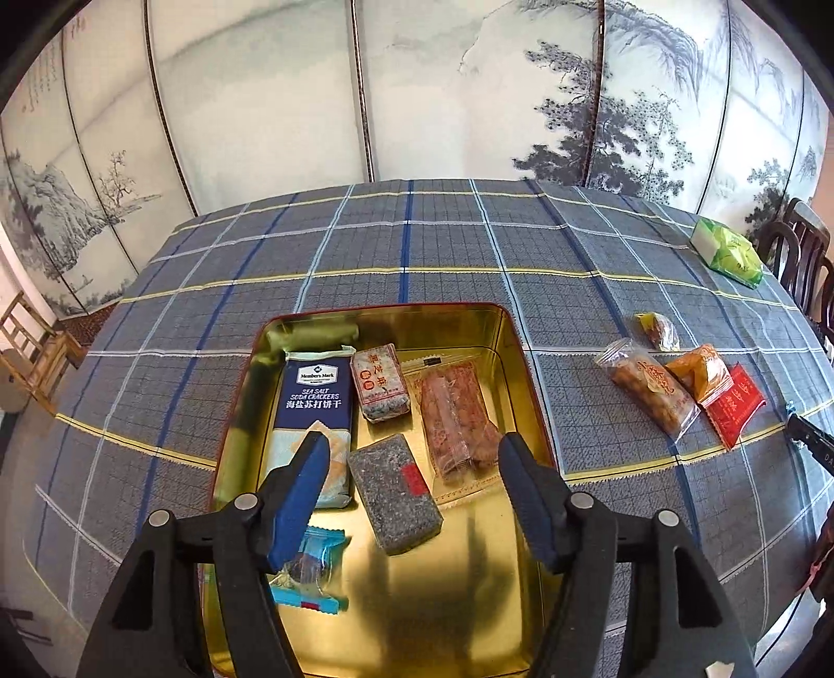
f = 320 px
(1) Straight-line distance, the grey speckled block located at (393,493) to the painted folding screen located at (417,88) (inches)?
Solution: 27.0
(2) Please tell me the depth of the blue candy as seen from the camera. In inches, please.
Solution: 5.3
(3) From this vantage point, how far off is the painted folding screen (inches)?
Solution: 18.8
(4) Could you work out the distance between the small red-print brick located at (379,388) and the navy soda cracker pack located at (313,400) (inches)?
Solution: 1.9
